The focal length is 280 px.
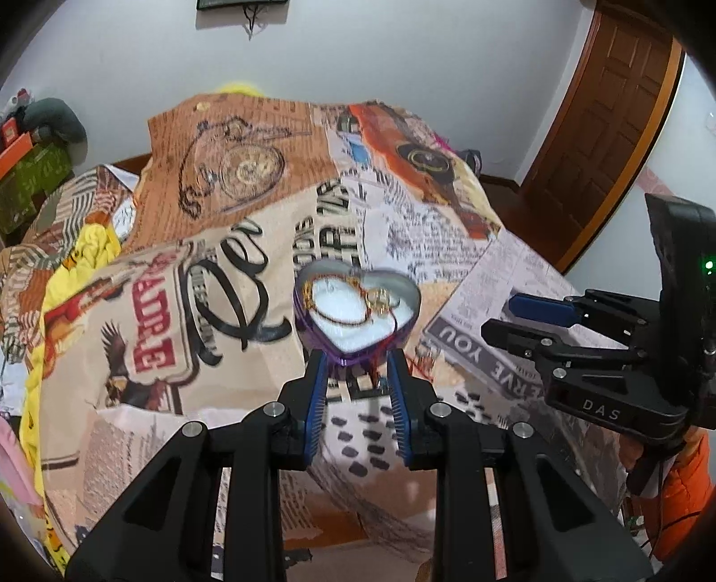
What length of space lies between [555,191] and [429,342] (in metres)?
2.045

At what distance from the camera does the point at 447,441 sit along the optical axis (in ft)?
0.211

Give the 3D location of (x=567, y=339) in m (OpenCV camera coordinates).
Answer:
(0.237, 0.057, 0.241)

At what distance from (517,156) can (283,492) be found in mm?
2377

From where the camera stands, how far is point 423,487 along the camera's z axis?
128 mm

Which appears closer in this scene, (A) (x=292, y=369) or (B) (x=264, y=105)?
(A) (x=292, y=369)

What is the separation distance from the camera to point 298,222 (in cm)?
30.1

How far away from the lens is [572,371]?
0.096m

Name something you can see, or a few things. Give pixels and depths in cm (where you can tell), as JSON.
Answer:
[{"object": "printed cover", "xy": [223, 286], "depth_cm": 23.8}, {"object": "wooden door", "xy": [618, 117]}, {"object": "gold ring", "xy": [378, 299]}, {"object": "purple heart-shaped tin", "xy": [344, 353], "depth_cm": 16.6}, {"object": "thin red-and-gold cord bracelet", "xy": [333, 290]}, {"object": "yellow cloth", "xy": [95, 244]}]

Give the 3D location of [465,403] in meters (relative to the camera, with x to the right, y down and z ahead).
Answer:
(0.081, 0.086, 0.183)

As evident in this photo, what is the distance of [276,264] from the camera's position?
266 mm

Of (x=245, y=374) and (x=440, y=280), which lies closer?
(x=245, y=374)

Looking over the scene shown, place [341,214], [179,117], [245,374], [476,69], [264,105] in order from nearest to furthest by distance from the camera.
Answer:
[245,374], [341,214], [179,117], [264,105], [476,69]

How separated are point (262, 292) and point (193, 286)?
0.214 feet

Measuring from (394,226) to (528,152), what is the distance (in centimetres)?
216.0

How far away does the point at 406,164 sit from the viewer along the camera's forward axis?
600 mm

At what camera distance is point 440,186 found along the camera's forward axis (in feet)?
1.958

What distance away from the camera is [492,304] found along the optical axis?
0.864 ft
